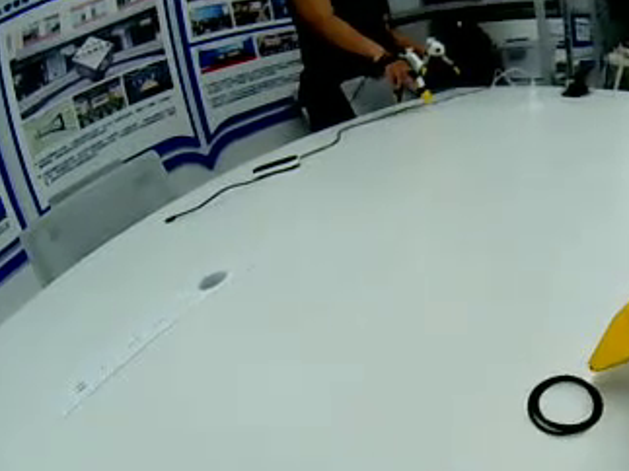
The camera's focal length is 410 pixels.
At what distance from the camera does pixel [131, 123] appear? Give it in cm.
197.9cm
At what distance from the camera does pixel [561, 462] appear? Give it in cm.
16.8cm
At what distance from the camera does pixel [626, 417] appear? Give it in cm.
17.3cm
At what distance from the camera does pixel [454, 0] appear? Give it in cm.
212.3cm
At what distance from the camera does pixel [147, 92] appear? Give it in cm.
199.6cm
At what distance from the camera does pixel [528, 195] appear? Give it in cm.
48.8cm
